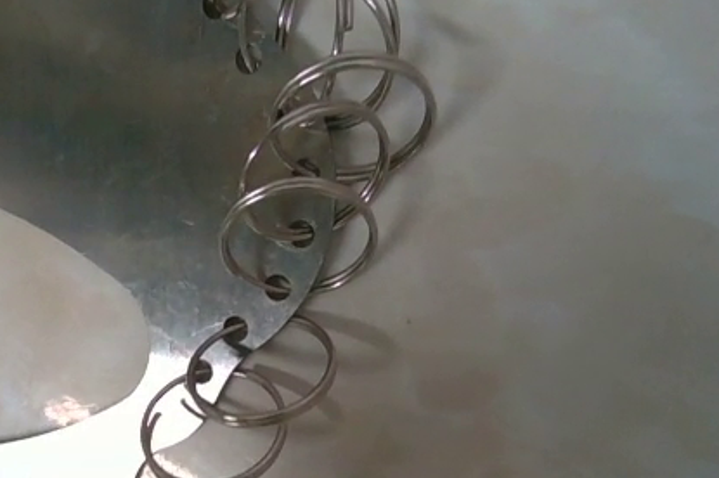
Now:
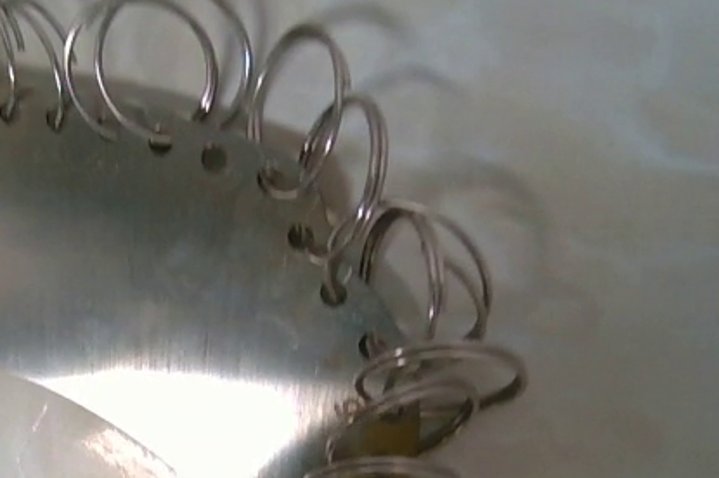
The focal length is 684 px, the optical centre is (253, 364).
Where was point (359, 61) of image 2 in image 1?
out of view
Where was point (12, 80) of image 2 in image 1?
out of view
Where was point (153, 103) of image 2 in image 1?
out of view
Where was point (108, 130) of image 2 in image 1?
out of view
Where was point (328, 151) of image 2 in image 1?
out of view
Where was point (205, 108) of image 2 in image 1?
out of view
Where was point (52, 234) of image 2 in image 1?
out of view
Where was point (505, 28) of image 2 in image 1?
out of view
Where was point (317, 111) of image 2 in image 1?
out of view
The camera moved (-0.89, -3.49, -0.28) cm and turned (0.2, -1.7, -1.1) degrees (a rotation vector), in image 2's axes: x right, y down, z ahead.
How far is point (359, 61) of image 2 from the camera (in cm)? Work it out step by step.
Match in image 1: out of view, so can't triangulate
Depth by eye ≈ 10.0 cm
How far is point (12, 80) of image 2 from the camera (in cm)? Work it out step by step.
Match in image 1: out of view, so can't triangulate
Depth by eye ≈ 12.0 cm
